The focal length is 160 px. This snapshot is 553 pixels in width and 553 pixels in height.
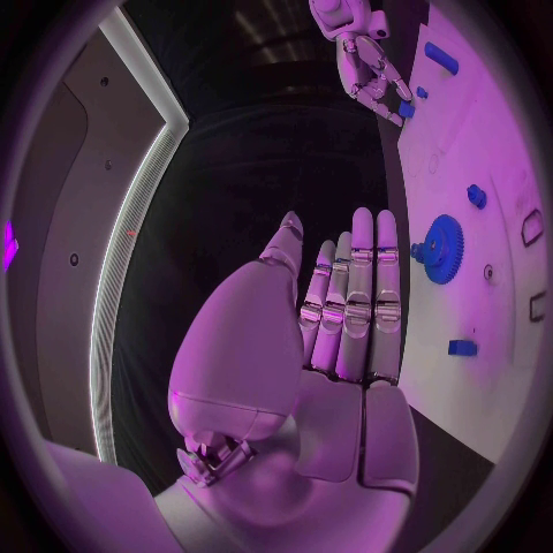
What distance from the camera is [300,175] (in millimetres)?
661

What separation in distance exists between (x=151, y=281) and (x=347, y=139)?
1280mm

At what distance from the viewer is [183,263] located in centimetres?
73.8

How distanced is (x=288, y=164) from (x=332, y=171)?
211 mm

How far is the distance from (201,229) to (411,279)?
2.799ft

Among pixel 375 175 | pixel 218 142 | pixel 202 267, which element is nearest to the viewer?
pixel 375 175

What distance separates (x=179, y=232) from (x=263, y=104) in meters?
0.903

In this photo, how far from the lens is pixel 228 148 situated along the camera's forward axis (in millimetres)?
838

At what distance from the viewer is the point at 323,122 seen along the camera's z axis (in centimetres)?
68.5

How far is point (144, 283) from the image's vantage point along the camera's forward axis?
806mm

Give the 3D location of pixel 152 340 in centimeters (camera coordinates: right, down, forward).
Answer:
(-73.0, 29.2, 69.9)

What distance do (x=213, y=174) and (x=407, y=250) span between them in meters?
0.974

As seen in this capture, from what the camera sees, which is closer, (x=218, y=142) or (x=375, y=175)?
(x=375, y=175)

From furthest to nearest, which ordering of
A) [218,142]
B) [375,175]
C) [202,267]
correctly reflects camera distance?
[218,142] → [202,267] → [375,175]

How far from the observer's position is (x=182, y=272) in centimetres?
72.8

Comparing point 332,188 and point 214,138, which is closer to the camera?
point 332,188

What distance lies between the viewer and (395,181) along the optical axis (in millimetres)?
244

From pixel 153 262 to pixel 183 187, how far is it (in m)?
0.445

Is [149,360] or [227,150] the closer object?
[149,360]

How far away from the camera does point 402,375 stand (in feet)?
0.532

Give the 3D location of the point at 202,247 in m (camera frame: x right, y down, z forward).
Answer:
(-0.386, -0.118, 0.724)

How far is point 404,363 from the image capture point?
16.4cm

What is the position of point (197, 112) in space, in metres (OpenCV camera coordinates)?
(-0.758, -1.212, 1.022)
